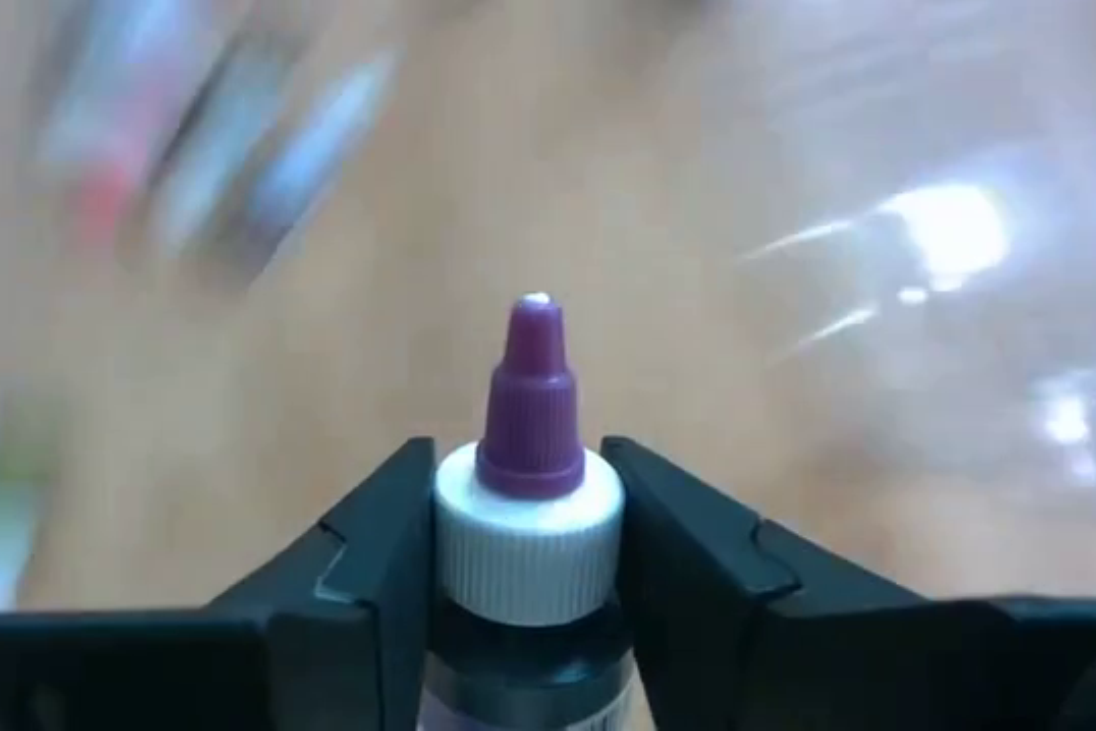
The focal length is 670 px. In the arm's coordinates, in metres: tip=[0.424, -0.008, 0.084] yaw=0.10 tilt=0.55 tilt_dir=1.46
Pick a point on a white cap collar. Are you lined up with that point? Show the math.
White cap collar: at (530, 516)
Spot straight below the gripper: (535, 476)
Offset right in the image ≈ -0.006 m
Offset up in the image ≈ -0.004 m
Image right, in the arm's axes = (cos(yaw), sin(yaw)) = (cos(0.10), sin(0.10)) = (0.995, 0.100)
Image up, in the arm's axes = (-sin(yaw), cos(yaw)) = (-0.100, 0.995)
Move = offset right * image right + offset up * image up = -0.006 * (0.995, 0.100) + (-0.004) * (-0.100, 0.995) = (-0.006, -0.005) m
Target = tip + move = (0.424, -0.008) + (-0.006, -0.005) = (0.418, -0.013) m
Length of the move = sqrt((-0.006)^2 + (-0.005)^2) = 0.008 m
Lined up (within 0.02 m)? 0.008 < 0.02, so yes
